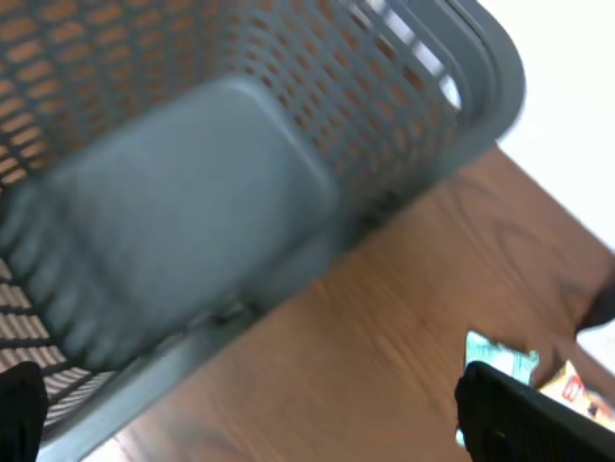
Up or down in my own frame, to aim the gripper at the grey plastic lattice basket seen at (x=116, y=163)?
Down

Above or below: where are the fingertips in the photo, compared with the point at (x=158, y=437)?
Above

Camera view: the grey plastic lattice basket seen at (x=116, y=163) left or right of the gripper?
Left

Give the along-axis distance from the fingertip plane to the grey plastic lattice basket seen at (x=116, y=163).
~405 mm

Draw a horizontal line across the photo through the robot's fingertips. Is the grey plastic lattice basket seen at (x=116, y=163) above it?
Yes

